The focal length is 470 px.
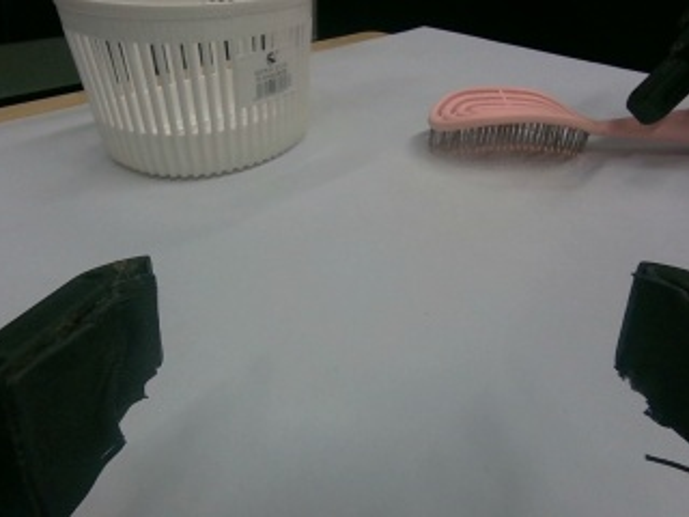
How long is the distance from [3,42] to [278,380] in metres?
1.751

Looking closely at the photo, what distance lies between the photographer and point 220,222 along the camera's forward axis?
26.4 cm

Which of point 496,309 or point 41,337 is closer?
point 41,337

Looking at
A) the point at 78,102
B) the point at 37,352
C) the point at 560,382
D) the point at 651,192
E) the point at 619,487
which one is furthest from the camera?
the point at 78,102

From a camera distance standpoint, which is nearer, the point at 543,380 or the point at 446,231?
the point at 543,380

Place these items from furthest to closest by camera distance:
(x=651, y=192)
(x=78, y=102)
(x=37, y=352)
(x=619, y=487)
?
(x=78, y=102) > (x=651, y=192) > (x=619, y=487) > (x=37, y=352)

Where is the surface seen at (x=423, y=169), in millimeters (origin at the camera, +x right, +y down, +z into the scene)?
(55, -62, 326)

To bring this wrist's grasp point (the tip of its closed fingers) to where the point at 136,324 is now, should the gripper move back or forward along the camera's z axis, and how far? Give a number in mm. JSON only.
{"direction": "back", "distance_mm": 34}

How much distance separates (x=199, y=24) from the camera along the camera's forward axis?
0.243m

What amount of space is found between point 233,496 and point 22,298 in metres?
0.140

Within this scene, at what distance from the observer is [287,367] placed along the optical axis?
0.184 metres

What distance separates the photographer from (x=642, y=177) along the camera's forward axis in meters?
0.330

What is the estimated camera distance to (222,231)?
0.256 meters

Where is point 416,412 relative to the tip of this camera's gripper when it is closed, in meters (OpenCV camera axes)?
(0.017, 0.048, 0.056)

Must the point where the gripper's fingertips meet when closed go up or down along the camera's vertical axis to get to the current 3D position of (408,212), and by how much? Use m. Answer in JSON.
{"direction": "up", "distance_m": 0.035}

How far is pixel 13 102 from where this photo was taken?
58.93 inches

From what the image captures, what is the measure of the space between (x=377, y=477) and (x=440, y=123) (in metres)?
0.253

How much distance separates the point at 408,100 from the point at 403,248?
242 mm

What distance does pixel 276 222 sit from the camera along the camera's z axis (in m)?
0.265

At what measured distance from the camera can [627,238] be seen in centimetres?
26.6

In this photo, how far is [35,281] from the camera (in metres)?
0.218

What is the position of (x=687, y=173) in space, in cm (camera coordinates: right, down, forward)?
(25.0, -6.2, 33.7)

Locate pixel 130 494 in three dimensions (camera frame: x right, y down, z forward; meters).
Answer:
(-0.066, 0.072, 0.143)

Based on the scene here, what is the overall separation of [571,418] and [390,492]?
0.242ft

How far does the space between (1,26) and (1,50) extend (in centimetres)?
7.2

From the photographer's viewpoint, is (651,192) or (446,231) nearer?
(446,231)

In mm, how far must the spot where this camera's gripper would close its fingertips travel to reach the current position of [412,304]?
105
